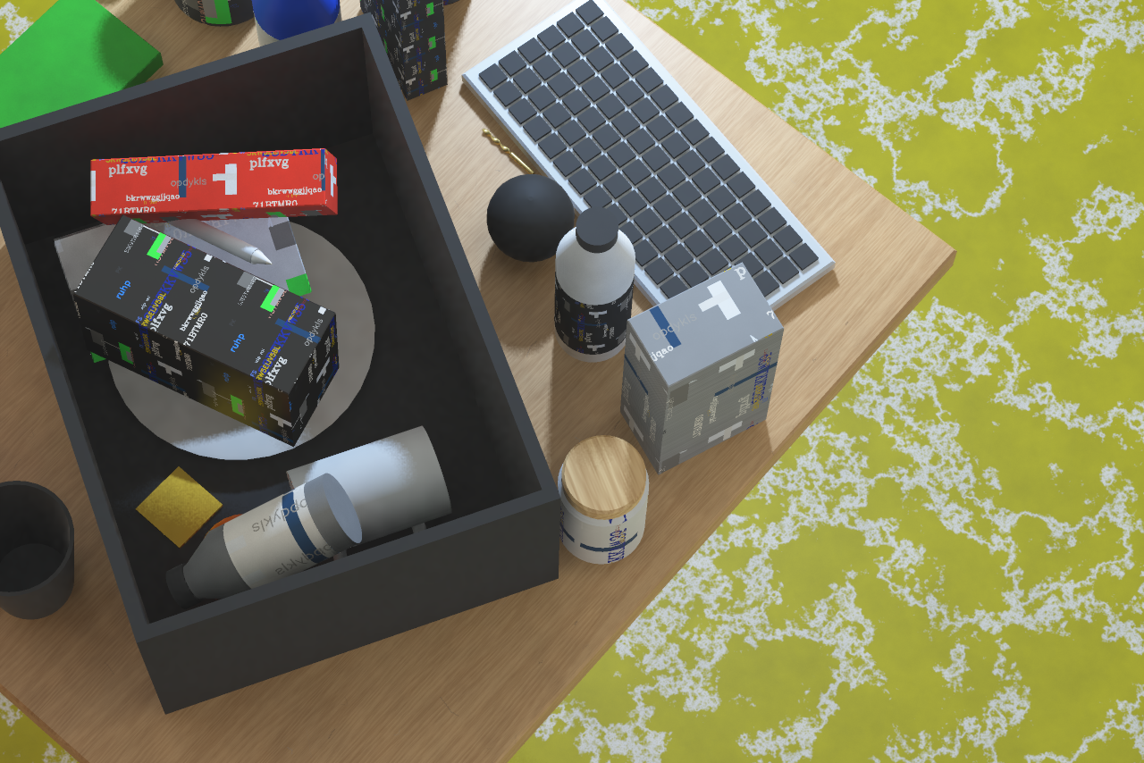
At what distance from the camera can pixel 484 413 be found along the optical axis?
219.3 centimetres

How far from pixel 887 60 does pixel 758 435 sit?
111.9 centimetres

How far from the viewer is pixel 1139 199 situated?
3.18 m

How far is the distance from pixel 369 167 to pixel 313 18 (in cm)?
14.2

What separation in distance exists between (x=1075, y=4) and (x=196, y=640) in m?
1.61

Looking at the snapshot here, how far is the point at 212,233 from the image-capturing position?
6.947 ft

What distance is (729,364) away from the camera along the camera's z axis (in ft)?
6.79

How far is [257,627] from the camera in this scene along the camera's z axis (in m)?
2.03

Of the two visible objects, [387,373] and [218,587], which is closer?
[218,587]

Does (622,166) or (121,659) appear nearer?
(121,659)

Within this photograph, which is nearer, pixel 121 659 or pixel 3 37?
pixel 121 659

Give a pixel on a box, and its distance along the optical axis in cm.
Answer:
[207,330], 203.9 cm

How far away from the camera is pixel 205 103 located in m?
2.17

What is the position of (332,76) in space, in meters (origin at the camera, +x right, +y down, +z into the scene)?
(-0.177, -0.226, 2.202)

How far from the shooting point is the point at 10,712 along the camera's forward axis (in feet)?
9.68

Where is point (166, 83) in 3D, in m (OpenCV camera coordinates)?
(-0.291, -0.214, 2.132)

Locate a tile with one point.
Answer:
(179, 507)

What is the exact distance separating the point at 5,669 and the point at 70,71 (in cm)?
47.8

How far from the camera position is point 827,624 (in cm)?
299.6
